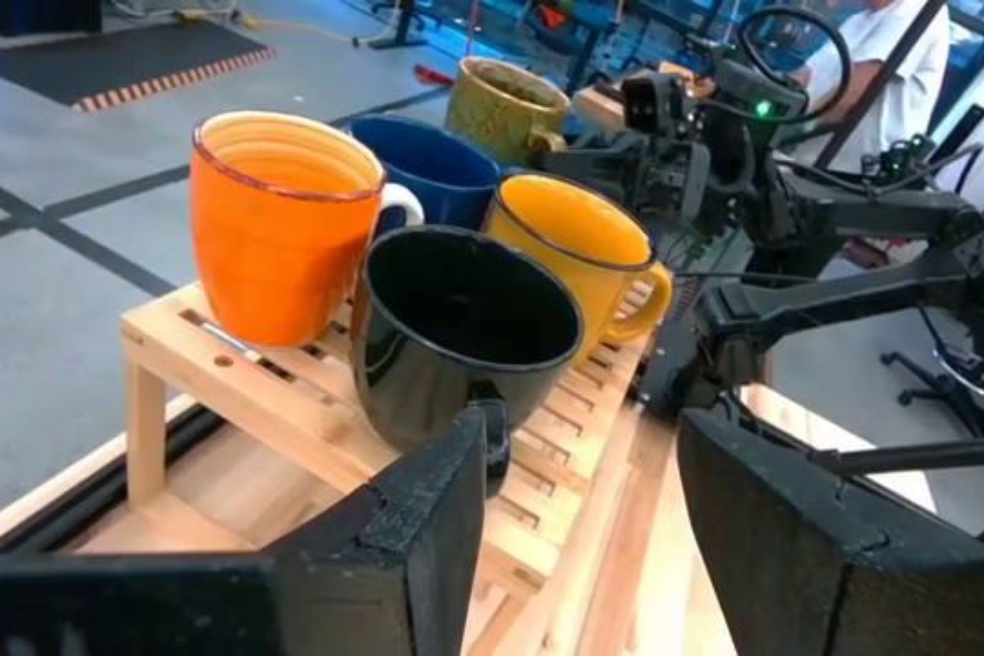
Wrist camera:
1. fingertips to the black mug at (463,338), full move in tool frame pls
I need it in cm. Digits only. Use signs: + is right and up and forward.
[-4.8, -5.9, 21.1]
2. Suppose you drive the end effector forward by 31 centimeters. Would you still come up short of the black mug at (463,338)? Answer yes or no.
no
